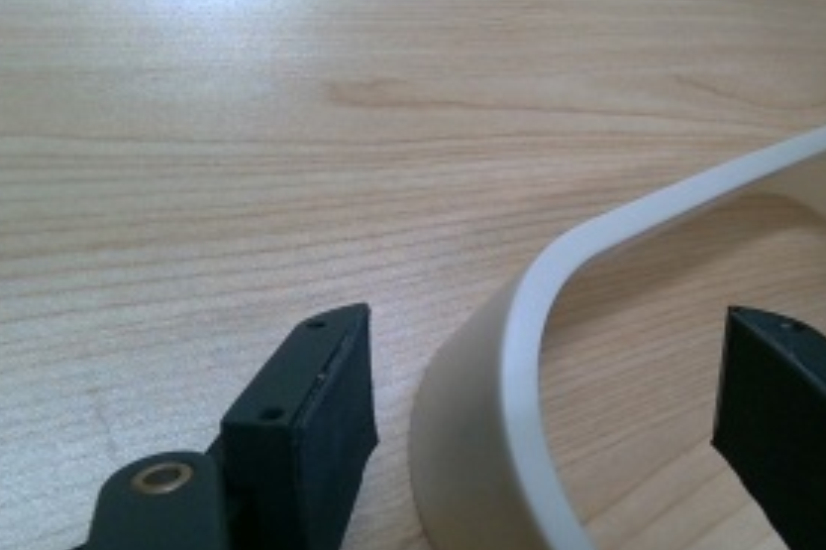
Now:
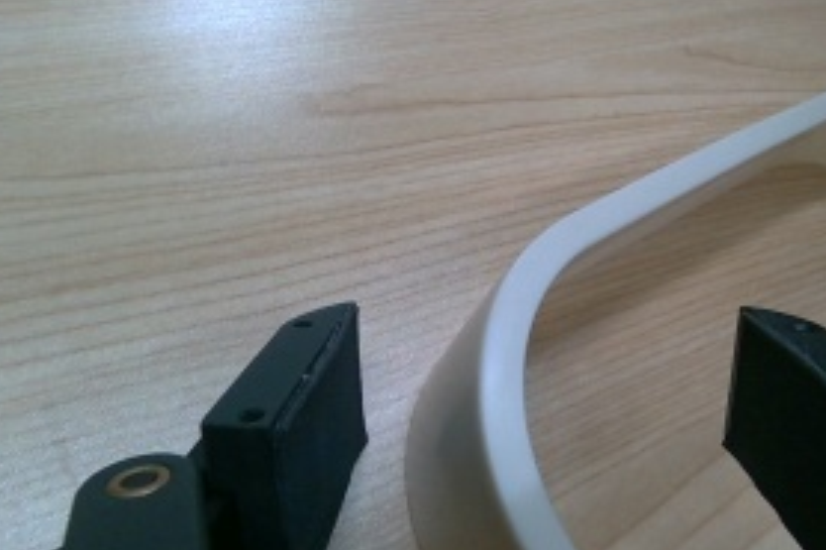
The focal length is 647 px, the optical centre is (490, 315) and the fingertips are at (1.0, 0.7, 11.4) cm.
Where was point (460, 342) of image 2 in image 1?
[471, 331]
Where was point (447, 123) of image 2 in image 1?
[459, 124]
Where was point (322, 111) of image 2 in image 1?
[346, 100]
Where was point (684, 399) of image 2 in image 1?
[657, 399]
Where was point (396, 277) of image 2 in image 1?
[407, 265]
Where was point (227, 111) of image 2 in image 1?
[256, 91]
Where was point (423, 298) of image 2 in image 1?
[431, 287]
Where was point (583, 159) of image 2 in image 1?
[581, 170]
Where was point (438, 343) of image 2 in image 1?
[443, 329]
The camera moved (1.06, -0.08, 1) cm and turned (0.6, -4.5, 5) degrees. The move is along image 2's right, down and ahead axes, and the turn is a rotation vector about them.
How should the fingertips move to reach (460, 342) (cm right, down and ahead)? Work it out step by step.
Same point in image 1: (471, 331)
Lens distortion: small
With the camera's turn undone = (471, 331) rotated by (-0.6, 4.5, -5) degrees = (524, 337)
Shift in x = 524 - 460 = 64 px
Pixels from centre = 524 - 490 = 34 px
Depth = (focal length * move right - pixels from centre * move ahead) / shift = (647 * 1.06 - 34 * 1) / 64 = (685.82 - 34) / 64 = 651.82 / 64 = 10.2 cm
Right of the camera = (x - centre x) * depth / focal length = (460 - 490) * 10.2 / 647 = -0.5 cm
Down from the camera = (y - centre y) * depth / focal length = (342 - 315) * 10.2 / 647 = 0.4 cm
From the fingertips = (right, down, depth) - fingertips = (-0.5, 0.4, 10.2) - (1.0, 0.7, 11.4) = (-1.5, -0.3, -1.2) cm
Between the fingers? yes
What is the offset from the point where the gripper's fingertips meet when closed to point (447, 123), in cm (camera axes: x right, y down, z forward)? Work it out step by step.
Same point in image 1: (459, 124)
Lens distortion: small
With the camera's turn undone = (459, 124) rotated by (-0.6, 4.5, -5) degrees = (494, 133)
Shift in x = 494 - 447 = 47 px
Pixels from centre = 494 - 490 = 4 px
Depth = (focal length * move right - pixels from centre * move ahead) / shift = (647 * 1.06 - 4 * 1) / 47 = (685.82 - 4) / 47 = 681.82 / 47 = 14.5 cm
Right of the camera = (x - centre x) * depth / focal length = (447 - 490) * 14.5 / 647 = -1.0 cm
Down from the camera = (y - centre y) * depth / focal length = (123 - 315) * 14.5 / 647 = -4.3 cm
From the fingertips = (right, down, depth) - fingertips = (-1.0, -4.3, 14.5) - (1.0, 0.7, 11.4) = (-2.0, -5.0, 3.1) cm
Between the fingers? no
